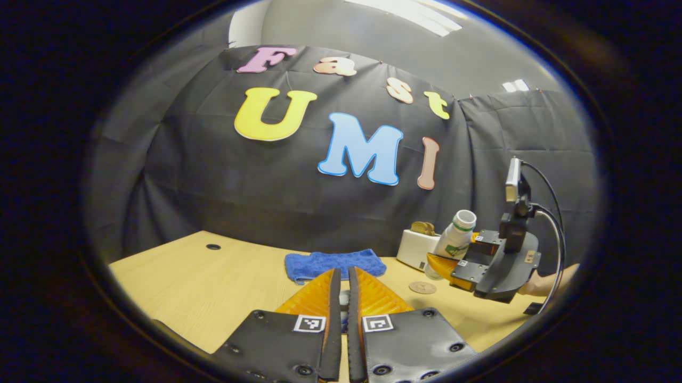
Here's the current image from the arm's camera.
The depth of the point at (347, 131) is 72.3 centimeters.
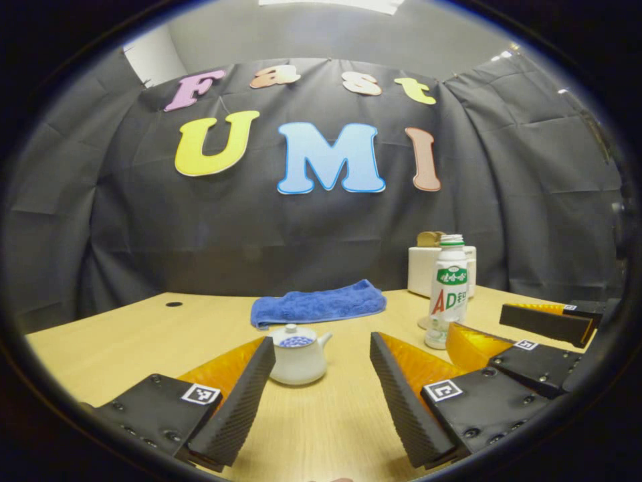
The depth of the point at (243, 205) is 61.1 centimeters.
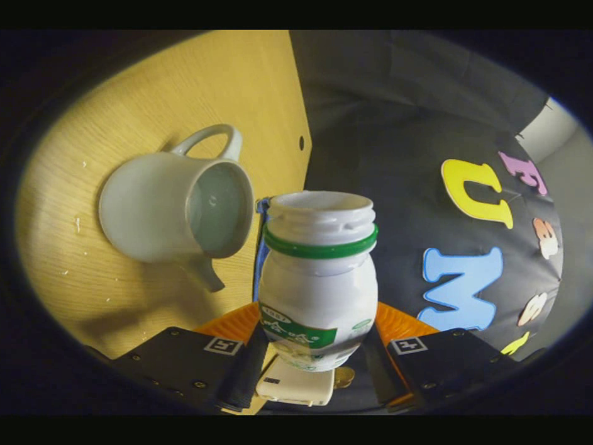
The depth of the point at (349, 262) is 7.3 centimeters.
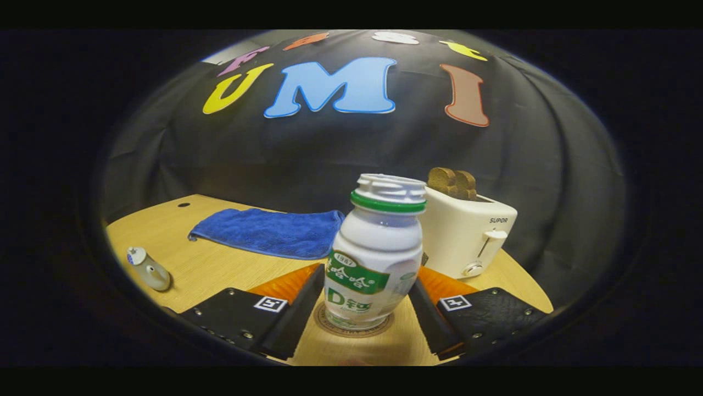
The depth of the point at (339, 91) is 29.7 centimeters.
